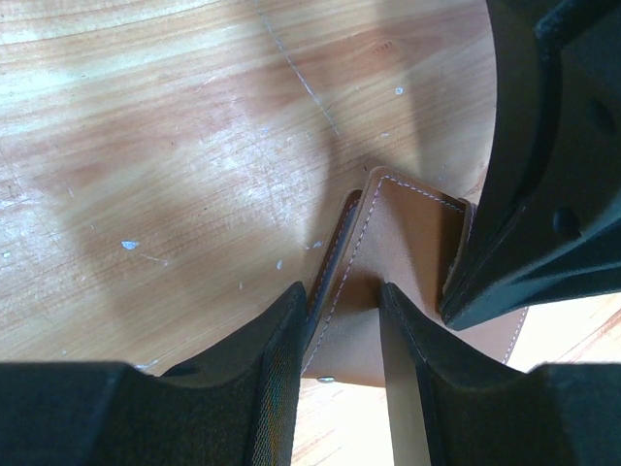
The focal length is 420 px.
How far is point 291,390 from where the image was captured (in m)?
0.106

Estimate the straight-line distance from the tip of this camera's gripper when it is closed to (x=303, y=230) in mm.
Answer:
25

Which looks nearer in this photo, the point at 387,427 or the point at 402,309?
the point at 402,309

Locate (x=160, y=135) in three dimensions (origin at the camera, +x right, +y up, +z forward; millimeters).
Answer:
(-42, 28, 122)

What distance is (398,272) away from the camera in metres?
0.149

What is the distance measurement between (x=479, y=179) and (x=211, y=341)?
5.03 inches

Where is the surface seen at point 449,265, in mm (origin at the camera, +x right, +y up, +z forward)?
(53, -12, 155)

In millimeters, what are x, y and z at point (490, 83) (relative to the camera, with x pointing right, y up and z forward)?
(74, 62, 168)

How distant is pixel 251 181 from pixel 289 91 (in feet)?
0.101

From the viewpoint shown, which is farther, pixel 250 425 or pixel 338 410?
pixel 338 410

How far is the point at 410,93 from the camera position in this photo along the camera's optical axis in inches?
6.02

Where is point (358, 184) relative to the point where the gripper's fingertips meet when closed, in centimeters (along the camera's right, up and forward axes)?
(0.6, 3.8, 0.4)

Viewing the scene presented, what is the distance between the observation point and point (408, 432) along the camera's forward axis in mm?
78

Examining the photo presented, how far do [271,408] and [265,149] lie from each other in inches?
3.29

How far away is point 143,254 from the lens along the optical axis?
0.419 feet

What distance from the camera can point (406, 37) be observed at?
0.147 m

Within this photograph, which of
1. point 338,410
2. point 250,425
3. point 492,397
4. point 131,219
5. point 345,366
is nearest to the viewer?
point 492,397

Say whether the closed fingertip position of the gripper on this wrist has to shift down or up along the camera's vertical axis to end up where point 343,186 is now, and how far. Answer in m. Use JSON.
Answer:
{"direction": "up", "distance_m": 0.037}

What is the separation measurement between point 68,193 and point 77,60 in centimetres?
3.4

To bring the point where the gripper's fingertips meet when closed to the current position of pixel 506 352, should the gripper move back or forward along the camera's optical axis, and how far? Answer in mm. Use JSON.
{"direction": "forward", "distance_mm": 32}

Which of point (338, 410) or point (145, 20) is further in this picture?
point (338, 410)

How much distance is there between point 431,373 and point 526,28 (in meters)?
0.064

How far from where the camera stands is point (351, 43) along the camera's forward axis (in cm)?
13.9

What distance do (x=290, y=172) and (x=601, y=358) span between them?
0.855 feet

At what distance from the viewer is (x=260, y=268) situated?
5.70 inches

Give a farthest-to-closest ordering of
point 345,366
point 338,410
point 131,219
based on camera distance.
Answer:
point 338,410, point 345,366, point 131,219

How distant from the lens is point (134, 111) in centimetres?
11.8
